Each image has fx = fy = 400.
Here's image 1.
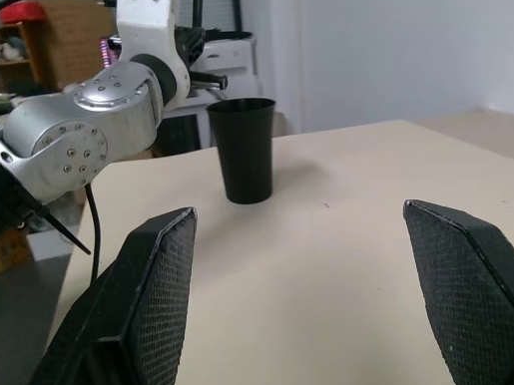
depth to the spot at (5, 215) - 9.5 inches
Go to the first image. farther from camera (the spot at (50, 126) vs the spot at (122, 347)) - the spot at (50, 126)
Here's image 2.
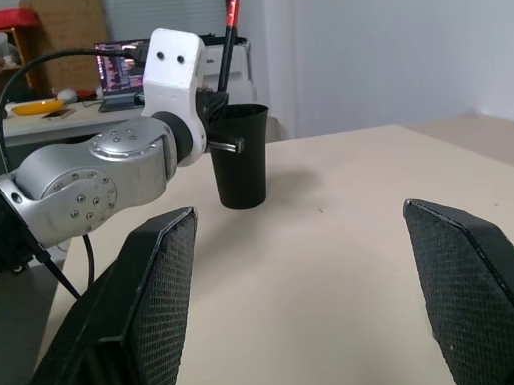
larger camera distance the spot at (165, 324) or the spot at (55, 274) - the spot at (55, 274)
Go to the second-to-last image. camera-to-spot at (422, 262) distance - 3.7 inches
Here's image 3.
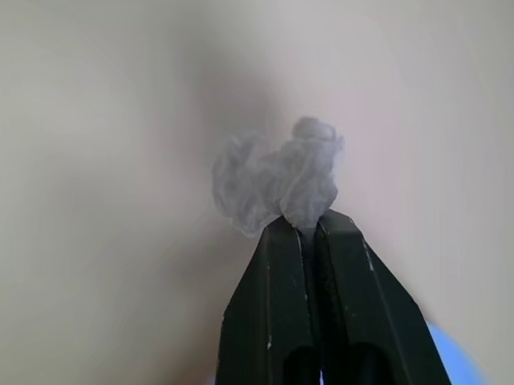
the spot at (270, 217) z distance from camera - 3.7 inches
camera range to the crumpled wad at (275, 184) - 3.7 inches
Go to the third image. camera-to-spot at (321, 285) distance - 2.8 inches
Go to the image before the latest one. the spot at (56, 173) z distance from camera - 9.8 inches
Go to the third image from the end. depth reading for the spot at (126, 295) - 2.5 inches
